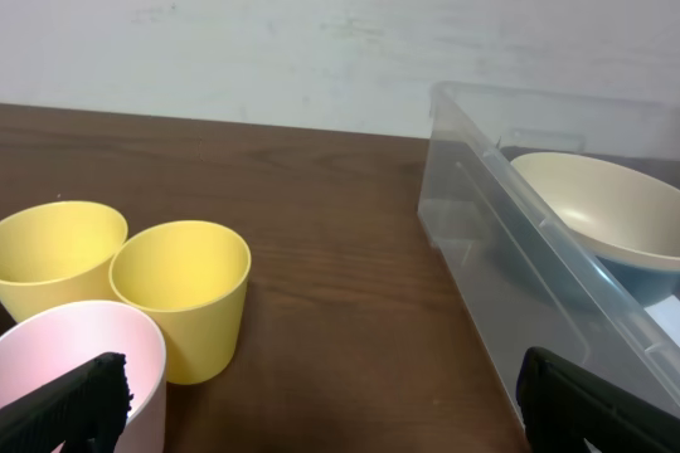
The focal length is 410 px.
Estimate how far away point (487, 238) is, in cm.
29.1
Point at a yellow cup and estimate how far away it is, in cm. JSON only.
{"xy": [181, 263], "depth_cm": 27.4}
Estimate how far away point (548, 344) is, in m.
0.225
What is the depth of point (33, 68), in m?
0.548
